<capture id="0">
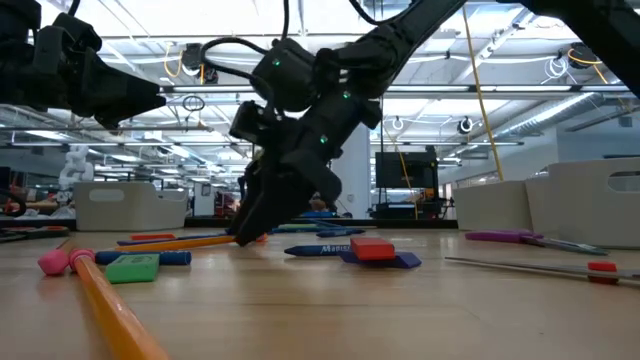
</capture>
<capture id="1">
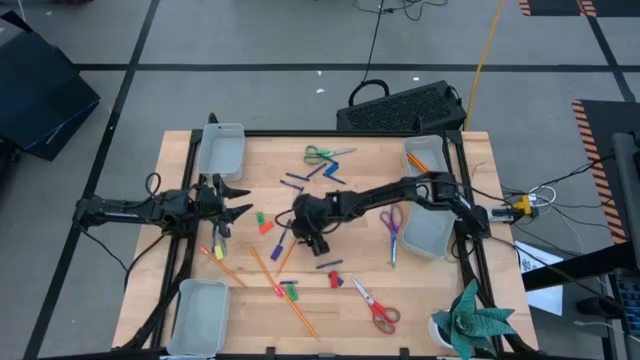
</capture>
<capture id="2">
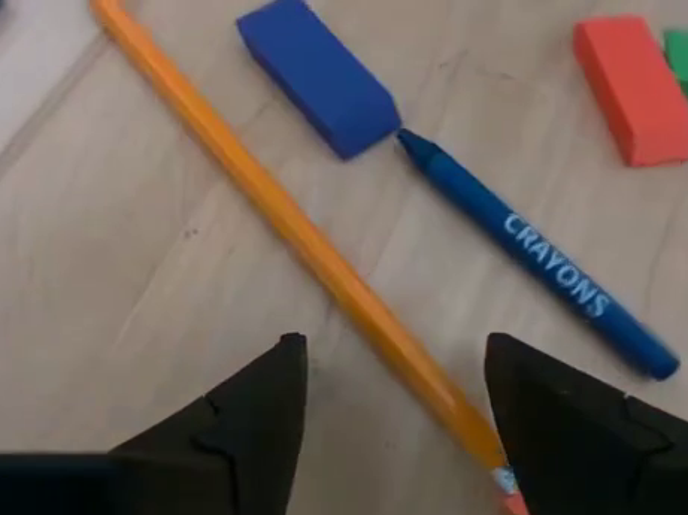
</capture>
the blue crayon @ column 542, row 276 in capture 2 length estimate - 3.6 inches.
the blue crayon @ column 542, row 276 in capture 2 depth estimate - 4.8 inches.
